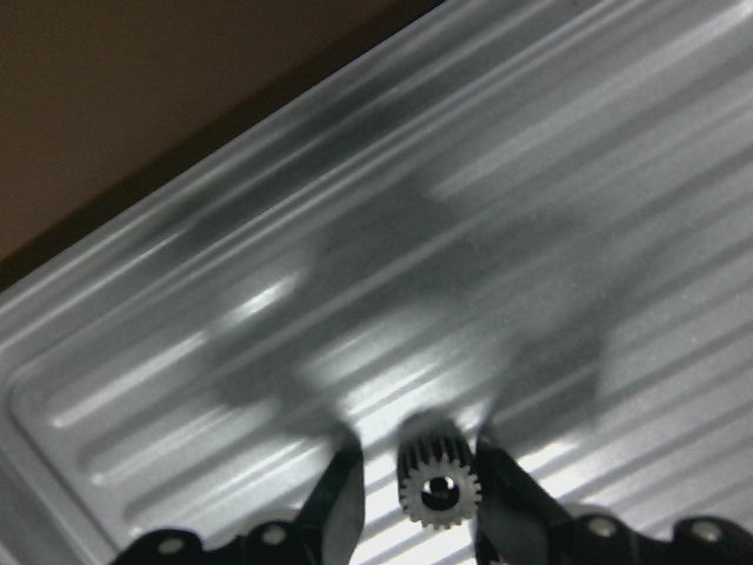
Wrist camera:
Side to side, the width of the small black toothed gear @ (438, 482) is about 2.0 centimeters.
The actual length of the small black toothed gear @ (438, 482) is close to 3.0 centimeters.
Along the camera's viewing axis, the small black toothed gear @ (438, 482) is 15.2 centimeters out.
